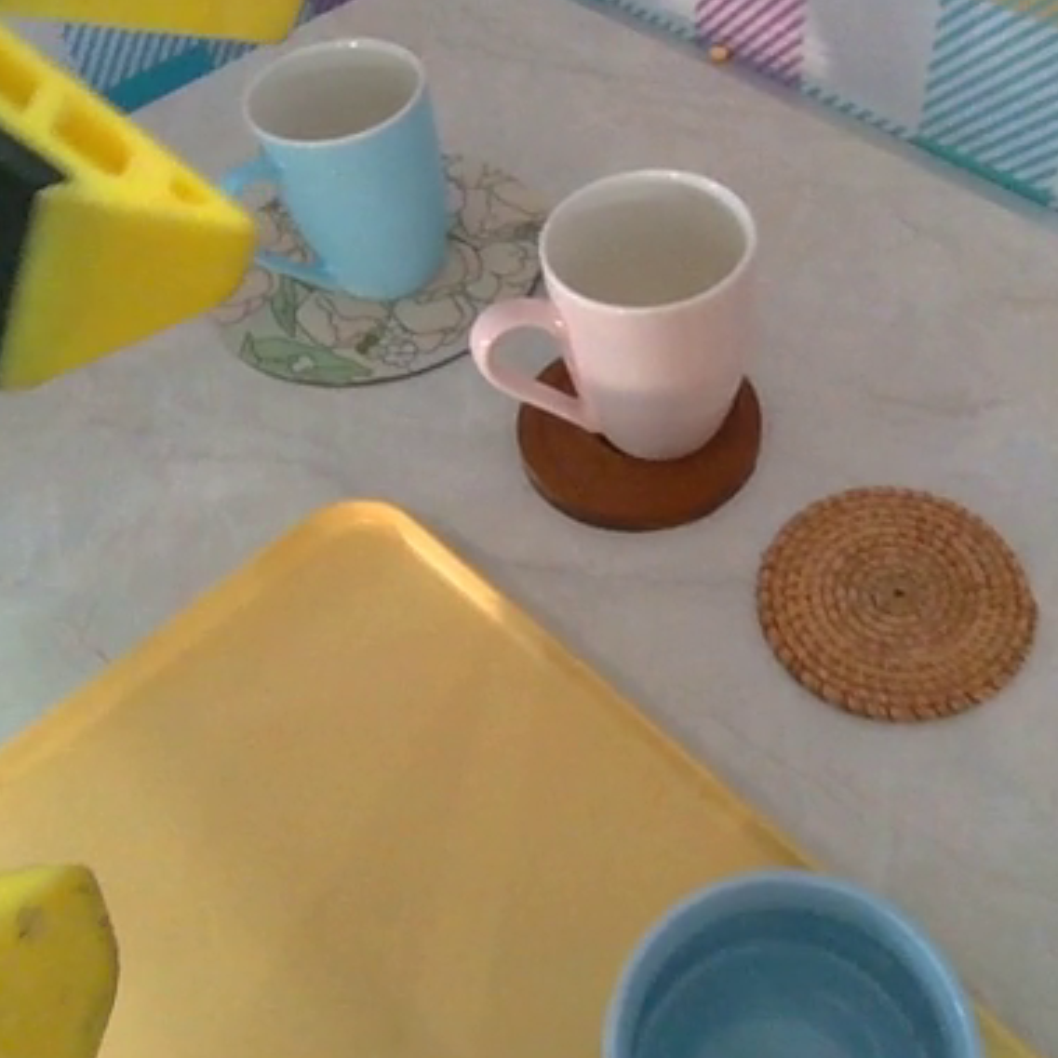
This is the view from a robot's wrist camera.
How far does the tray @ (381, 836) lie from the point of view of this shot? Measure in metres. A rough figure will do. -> ~0.39 metres
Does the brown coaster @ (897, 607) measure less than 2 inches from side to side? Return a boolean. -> false
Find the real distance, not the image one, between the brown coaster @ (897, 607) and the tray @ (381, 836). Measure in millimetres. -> ~213 millimetres
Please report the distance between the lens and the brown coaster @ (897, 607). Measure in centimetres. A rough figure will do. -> ~43 centimetres
